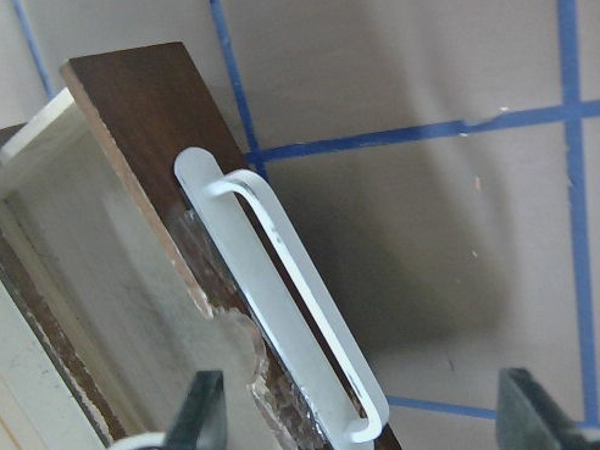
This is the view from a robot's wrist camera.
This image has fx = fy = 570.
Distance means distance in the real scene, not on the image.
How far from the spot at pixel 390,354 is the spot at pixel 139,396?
20 cm
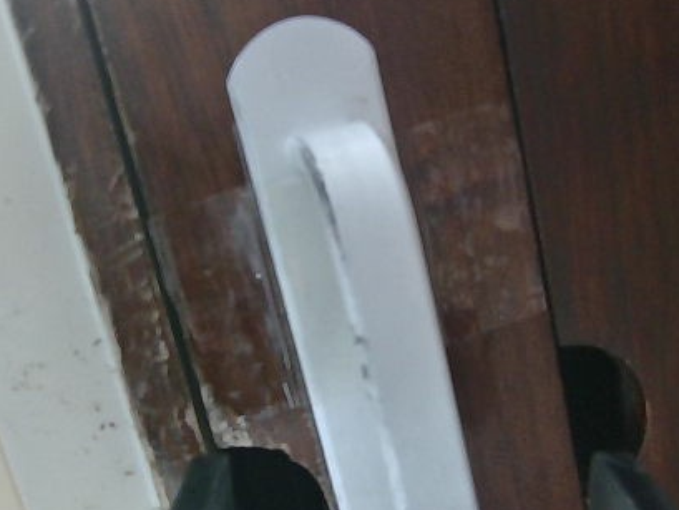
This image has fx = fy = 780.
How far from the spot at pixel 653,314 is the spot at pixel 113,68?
13 cm
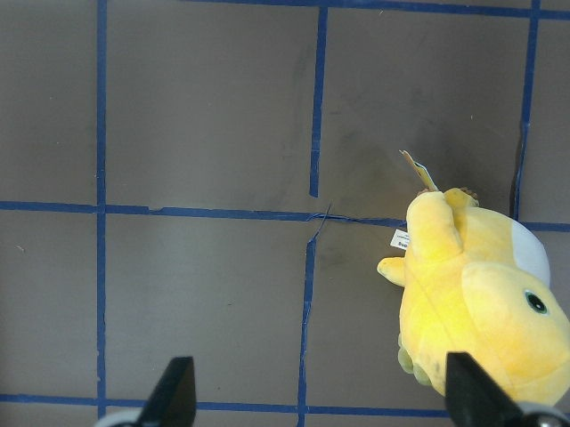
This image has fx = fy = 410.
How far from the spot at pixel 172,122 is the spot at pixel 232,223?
13 cm
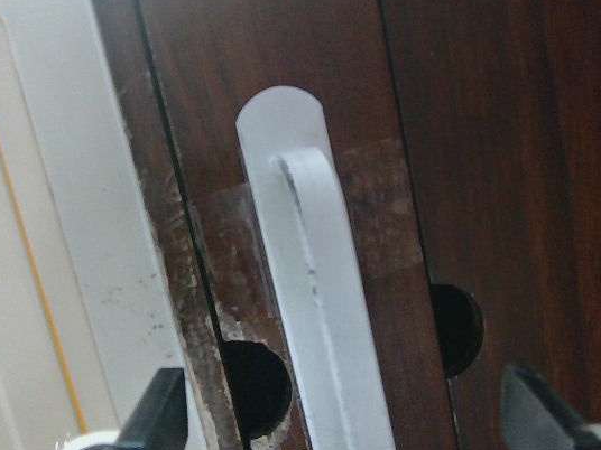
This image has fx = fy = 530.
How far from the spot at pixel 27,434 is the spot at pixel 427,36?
20 cm
